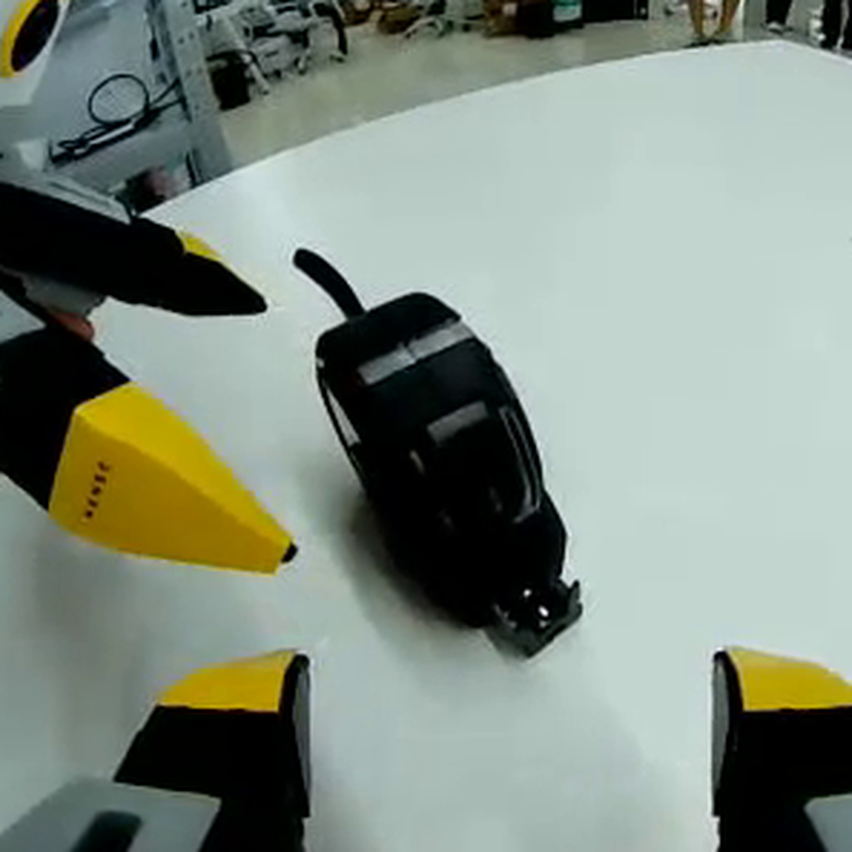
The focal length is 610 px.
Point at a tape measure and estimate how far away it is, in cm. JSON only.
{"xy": [440, 437], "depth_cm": 15.4}
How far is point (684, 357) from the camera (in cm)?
27.7
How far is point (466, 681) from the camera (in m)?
0.173
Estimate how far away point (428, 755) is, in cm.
15.5
